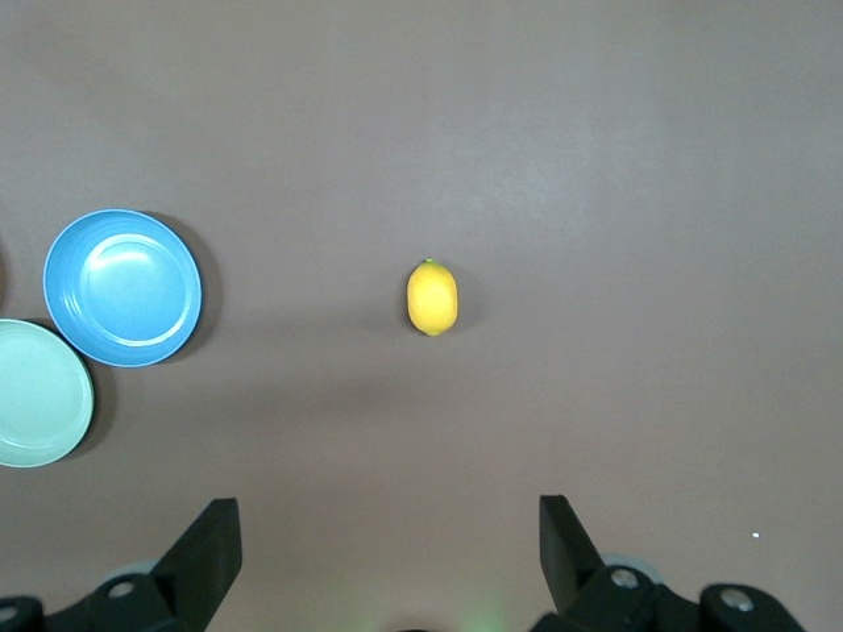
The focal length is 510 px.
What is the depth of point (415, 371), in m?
0.662
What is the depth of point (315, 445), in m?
0.680
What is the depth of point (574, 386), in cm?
65.8
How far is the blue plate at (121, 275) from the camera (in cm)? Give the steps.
True size ≈ 19.8 cm
Edges: (122, 210), (122, 366)
Apparent size = 366 - 210 = 156 px
Distance from the camera = focal length · true size / apparent size = 510 · 19.8 / 156 = 64.7 cm
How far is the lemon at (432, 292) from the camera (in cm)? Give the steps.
True size ≈ 8.9 cm
Edges: (432, 260), (432, 335)
Apparent size = 335 - 260 = 75 px
Distance from the camera = focal length · true size / apparent size = 510 · 8.9 / 75 = 60.5 cm
